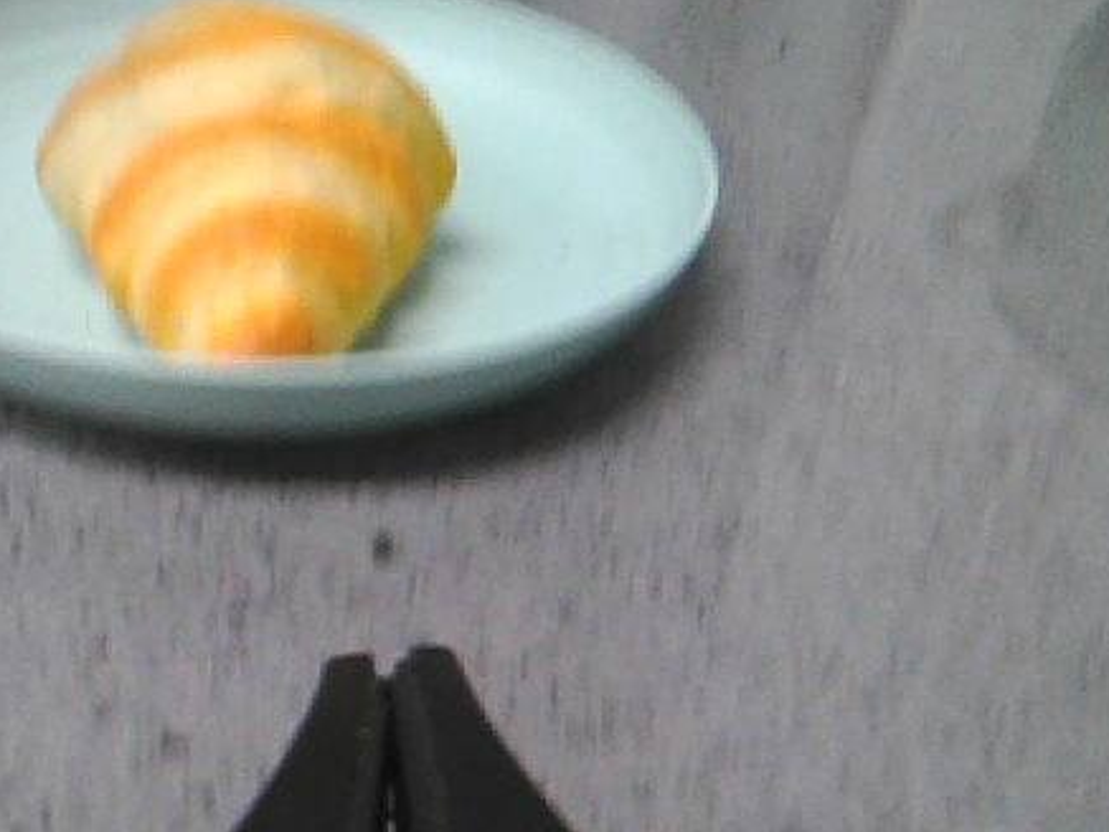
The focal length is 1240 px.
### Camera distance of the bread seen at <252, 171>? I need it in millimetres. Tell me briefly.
The distance between the lens and the bread seen at <252, 171> is 225 millimetres.

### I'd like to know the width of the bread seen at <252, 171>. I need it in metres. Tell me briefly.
The real-world width of the bread seen at <252, 171> is close to 0.07 metres.

